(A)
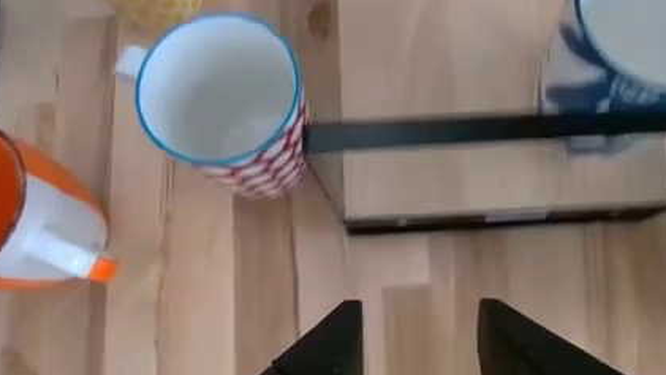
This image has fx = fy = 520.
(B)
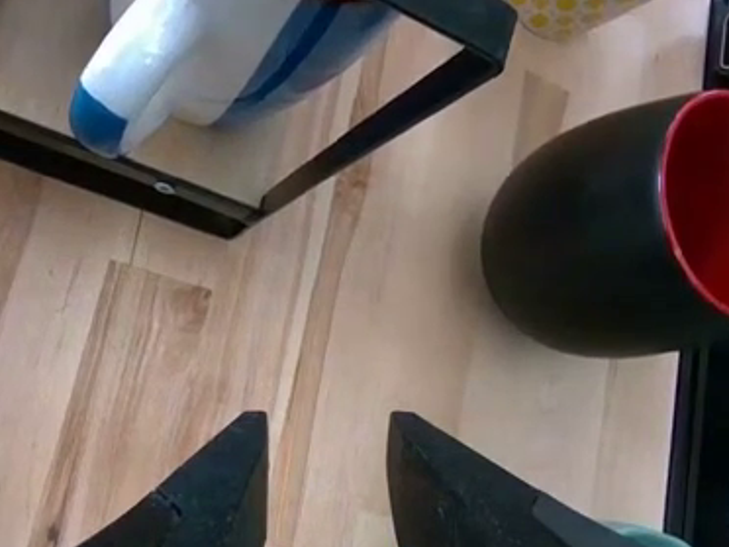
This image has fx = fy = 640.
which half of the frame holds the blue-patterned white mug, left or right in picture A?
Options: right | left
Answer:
right
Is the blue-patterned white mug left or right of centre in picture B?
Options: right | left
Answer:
left
